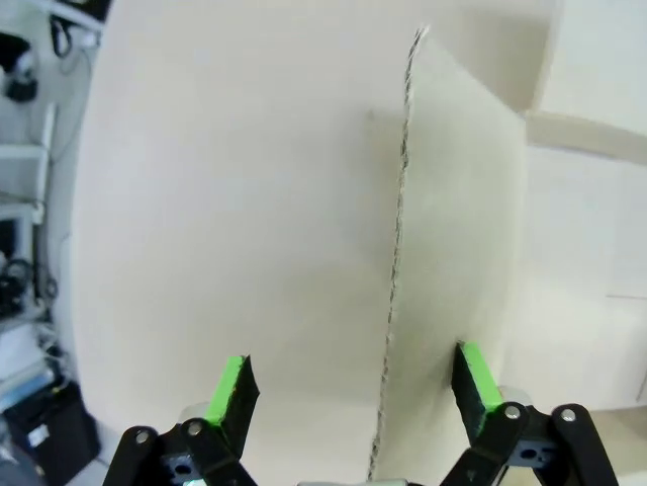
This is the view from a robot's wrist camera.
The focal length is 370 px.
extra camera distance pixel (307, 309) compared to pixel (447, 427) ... 0.17 m
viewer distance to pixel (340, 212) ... 0.30 m
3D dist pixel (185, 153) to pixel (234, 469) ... 0.31 m
